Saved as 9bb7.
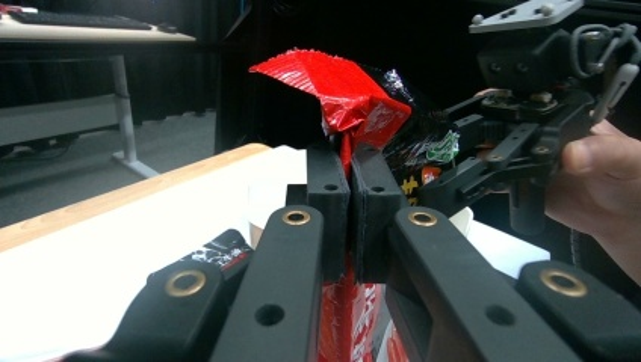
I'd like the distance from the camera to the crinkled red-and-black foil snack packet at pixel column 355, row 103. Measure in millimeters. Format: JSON {"result_mm": 102}
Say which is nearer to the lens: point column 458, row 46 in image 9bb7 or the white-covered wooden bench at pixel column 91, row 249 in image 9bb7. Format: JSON {"result": "white-covered wooden bench at pixel column 91, row 249 in image 9bb7"}
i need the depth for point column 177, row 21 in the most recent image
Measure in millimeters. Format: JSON {"result_mm": 2196}
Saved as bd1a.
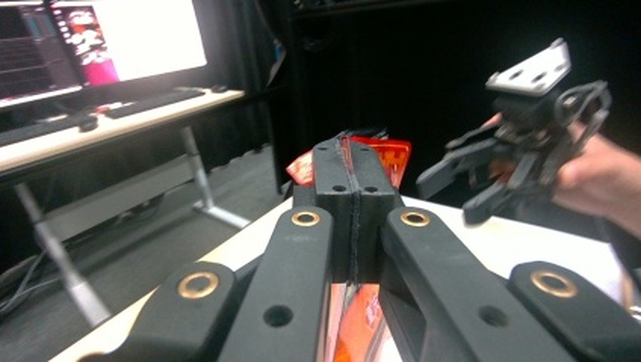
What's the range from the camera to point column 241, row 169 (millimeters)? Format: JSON {"result_mm": 2612}
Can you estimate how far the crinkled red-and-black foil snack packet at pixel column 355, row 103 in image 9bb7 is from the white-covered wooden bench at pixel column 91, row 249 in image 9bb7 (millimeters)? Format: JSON {"result_mm": 384}
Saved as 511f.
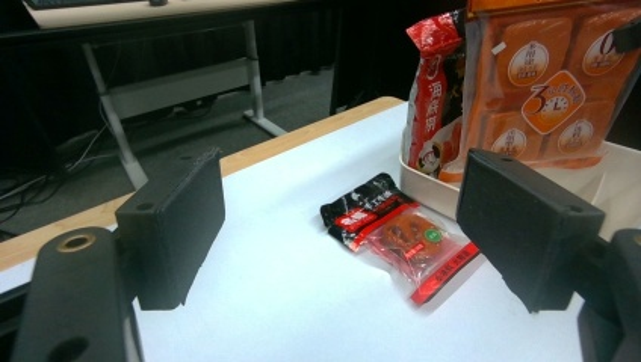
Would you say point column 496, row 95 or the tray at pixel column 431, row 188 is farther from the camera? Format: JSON {"result": "tray at pixel column 431, row 188"}
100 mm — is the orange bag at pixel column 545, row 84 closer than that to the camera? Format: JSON {"result": false}
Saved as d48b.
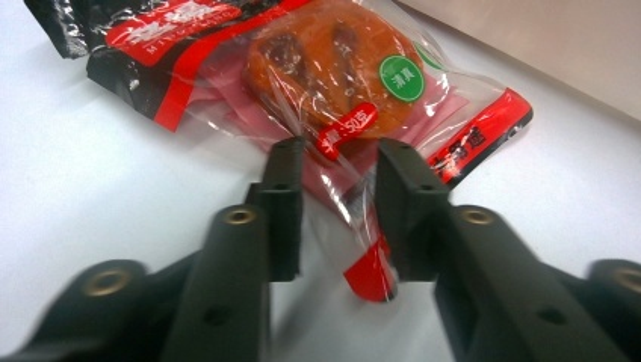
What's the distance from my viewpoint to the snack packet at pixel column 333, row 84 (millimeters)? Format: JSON {"result_mm": 104}
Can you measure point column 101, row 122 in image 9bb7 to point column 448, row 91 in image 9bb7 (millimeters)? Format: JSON {"result_mm": 1630}
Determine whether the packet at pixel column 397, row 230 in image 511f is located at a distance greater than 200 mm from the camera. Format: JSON {"result": true}
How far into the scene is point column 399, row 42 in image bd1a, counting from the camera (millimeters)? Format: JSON {"result_mm": 1249}
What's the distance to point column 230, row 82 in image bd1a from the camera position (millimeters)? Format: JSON {"result_mm": 2488}
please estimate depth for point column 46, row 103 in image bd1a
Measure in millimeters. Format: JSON {"result_mm": 1400}
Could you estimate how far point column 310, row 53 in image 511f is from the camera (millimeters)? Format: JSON {"result_mm": 2639}
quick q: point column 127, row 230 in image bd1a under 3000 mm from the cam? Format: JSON {"result": true}
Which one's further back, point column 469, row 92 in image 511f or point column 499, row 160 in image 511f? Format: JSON {"result": "point column 469, row 92 in image 511f"}
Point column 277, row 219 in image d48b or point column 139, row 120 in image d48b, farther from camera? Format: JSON {"result": "point column 139, row 120 in image d48b"}
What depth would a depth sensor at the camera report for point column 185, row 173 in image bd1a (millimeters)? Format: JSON {"result_mm": 1913}
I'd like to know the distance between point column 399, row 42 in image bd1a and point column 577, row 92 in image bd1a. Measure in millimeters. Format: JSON {"result_mm": 1073}
